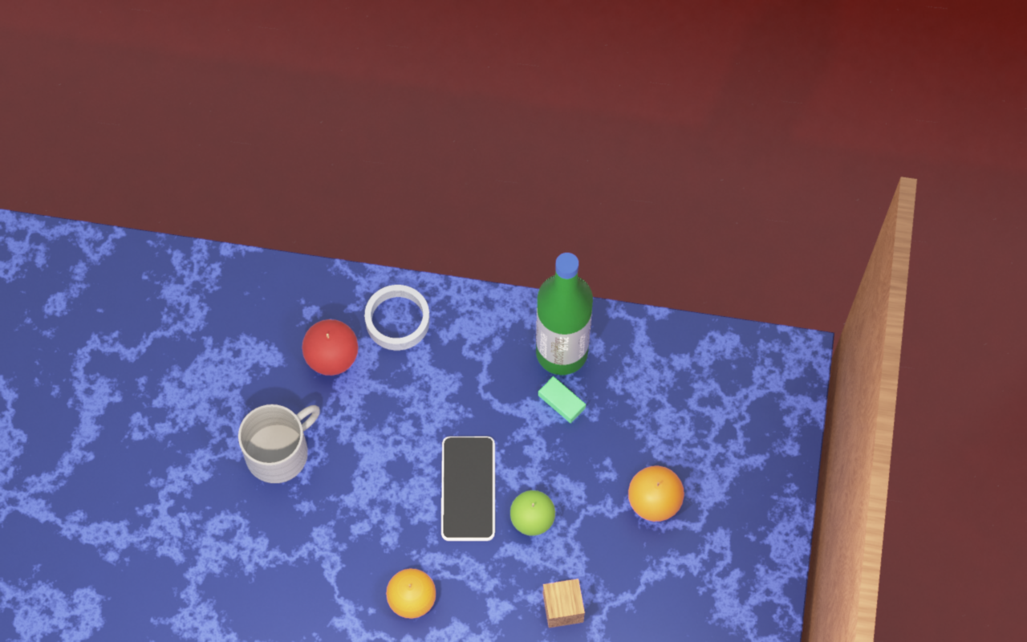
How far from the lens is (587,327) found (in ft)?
9.281

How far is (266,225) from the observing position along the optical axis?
12.775ft

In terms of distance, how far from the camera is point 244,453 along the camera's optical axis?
2.818m

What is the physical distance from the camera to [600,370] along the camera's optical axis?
116.07 inches

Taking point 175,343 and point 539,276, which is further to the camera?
point 539,276

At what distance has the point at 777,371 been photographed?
294.7 cm

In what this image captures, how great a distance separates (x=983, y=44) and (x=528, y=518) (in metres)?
1.751

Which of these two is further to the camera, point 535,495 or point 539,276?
point 539,276

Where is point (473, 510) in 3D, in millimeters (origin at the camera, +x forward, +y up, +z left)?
(2855, -265, 55)

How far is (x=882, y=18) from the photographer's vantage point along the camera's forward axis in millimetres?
4078

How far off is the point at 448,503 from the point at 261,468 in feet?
0.868

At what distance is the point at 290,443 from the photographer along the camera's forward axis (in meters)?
2.899

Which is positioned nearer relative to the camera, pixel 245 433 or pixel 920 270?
pixel 245 433

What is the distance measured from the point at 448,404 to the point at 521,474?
0.148 meters

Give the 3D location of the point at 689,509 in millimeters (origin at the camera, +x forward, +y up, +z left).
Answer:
(2865, -264, -247)

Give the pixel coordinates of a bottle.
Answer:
(563, 318)

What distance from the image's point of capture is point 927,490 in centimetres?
368.5

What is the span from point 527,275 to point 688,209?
0.337 meters
